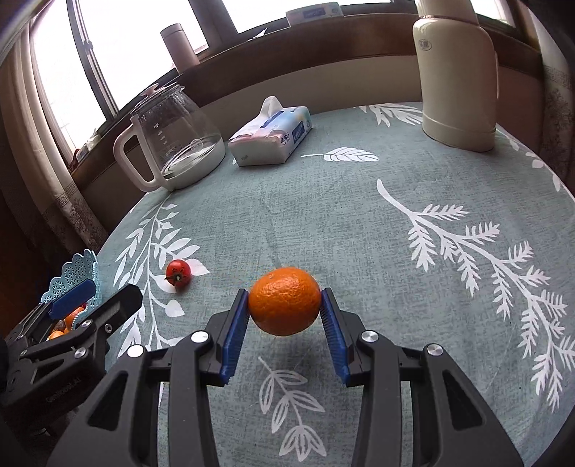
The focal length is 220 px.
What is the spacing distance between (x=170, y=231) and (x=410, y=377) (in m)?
0.31

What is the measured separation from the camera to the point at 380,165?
226mm

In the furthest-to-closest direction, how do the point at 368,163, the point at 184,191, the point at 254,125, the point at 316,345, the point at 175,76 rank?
the point at 175,76, the point at 184,191, the point at 254,125, the point at 368,163, the point at 316,345

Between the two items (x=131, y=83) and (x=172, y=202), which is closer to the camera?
(x=172, y=202)

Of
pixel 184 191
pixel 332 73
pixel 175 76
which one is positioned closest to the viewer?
pixel 184 191

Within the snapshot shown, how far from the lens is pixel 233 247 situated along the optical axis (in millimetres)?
215

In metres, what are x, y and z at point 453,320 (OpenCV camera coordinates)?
(0.104, 0.053, 0.103)

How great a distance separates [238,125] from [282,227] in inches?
16.83

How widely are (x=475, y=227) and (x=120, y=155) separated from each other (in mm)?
488

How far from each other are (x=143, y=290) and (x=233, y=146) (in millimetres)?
243

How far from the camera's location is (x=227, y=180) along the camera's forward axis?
0.32 metres

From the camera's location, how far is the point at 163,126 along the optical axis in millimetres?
322

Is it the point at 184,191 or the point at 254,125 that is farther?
the point at 184,191

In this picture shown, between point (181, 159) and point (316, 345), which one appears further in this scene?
point (181, 159)

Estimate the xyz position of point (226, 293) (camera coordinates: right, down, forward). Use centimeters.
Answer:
(-5.2, 5.1, 18.0)

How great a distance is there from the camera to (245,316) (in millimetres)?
107

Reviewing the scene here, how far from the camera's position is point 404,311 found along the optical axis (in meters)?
0.12

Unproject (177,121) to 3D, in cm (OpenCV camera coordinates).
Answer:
(-19.5, -20.1, 32.8)

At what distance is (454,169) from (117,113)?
1.04m

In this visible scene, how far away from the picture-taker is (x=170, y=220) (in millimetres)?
299

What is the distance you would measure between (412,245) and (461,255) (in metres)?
0.04

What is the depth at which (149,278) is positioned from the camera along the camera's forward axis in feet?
0.74

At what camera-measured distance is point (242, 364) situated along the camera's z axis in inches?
5.18
